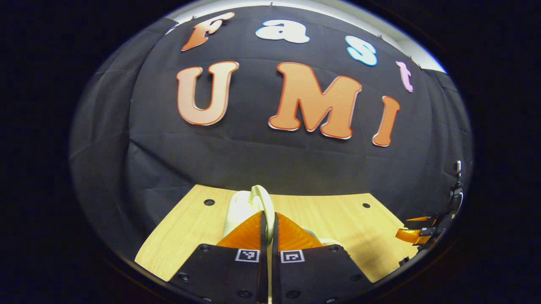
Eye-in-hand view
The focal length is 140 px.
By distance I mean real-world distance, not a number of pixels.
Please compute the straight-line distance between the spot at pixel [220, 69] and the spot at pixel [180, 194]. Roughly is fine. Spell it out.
seventy-eight centimetres

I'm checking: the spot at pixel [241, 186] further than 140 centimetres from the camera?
no

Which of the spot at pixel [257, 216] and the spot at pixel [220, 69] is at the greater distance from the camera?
the spot at pixel [220, 69]

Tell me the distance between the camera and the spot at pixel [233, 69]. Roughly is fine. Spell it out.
forty-one centimetres

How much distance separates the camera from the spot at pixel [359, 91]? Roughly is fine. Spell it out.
forty-four centimetres

